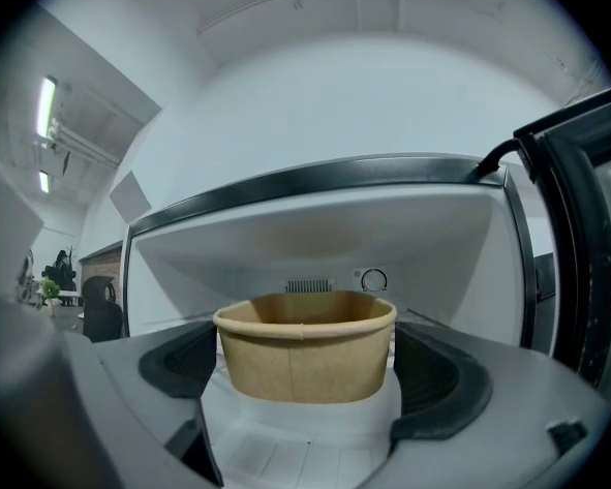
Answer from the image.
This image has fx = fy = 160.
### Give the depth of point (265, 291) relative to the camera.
29.6 cm

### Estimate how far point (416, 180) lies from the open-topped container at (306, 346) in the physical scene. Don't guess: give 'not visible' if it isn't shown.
10.6 cm

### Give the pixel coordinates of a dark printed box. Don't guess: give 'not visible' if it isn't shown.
not visible

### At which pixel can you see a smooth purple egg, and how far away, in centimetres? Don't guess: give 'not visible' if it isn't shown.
not visible

